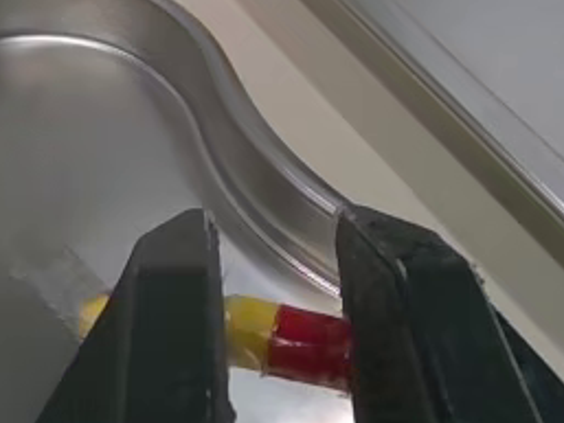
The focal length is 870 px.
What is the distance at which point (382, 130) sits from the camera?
0.734 feet

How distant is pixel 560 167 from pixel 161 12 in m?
0.10

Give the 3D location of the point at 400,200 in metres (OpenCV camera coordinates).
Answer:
(0.028, -0.003, 0.212)

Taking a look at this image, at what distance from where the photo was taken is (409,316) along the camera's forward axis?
0.244 feet

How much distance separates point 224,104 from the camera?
204mm

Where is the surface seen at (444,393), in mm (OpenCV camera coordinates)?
(12, 14, 67)

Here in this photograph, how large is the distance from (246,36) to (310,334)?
0.15m

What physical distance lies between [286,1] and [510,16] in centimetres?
6.6

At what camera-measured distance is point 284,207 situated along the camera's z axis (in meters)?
0.20

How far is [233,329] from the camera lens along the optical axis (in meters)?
0.10

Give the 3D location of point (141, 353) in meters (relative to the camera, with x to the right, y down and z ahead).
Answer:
(-0.012, 0.012, 0.071)

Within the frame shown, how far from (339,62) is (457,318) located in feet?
0.55

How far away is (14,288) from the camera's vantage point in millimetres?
193

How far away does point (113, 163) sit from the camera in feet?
0.68

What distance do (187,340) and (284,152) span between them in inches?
5.03

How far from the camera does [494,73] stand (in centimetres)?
24.1

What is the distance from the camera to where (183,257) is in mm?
83
